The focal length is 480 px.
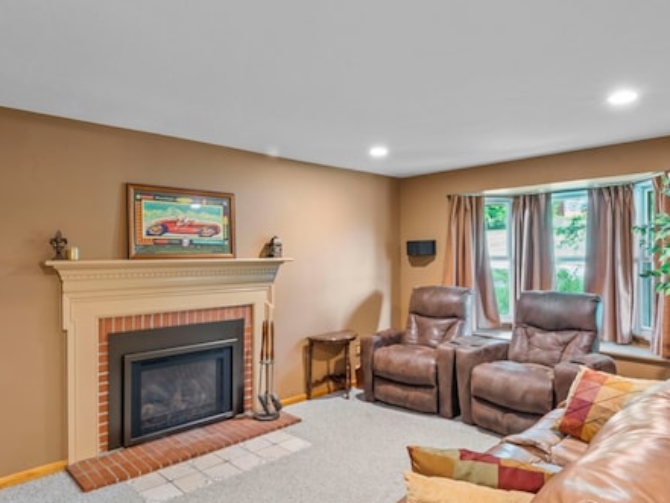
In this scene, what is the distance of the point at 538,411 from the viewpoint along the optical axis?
3.58 metres

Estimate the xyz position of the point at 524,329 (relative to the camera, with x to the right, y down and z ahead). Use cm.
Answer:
(173, 71, 446)

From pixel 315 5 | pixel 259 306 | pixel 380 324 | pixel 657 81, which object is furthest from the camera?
pixel 380 324

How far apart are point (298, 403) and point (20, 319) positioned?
8.35 feet

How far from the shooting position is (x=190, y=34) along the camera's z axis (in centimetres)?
198

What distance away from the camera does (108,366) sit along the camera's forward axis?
3.34m

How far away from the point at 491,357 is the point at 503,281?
59.2 inches

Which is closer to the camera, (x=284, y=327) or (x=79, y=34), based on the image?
(x=79, y=34)

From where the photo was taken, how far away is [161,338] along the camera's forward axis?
3636 mm

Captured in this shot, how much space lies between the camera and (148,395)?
3.56 meters

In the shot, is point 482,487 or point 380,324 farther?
point 380,324

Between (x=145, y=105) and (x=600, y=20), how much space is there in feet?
8.04

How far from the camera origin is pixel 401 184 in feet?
19.4

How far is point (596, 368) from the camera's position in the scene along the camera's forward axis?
3.59m

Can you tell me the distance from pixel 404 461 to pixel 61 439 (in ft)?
7.69

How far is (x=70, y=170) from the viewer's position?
10.4 ft

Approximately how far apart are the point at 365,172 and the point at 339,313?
5.35 feet

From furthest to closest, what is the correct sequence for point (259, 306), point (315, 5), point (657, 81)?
point (259, 306) → point (657, 81) → point (315, 5)

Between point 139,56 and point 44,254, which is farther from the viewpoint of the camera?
point 44,254

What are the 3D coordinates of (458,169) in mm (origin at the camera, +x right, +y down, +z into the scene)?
(1359, -915, 5361)

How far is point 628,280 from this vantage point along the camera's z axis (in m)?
4.57

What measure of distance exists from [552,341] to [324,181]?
2611 millimetres

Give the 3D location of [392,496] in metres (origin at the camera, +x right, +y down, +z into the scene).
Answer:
(0.34, 1.46, 2.86)
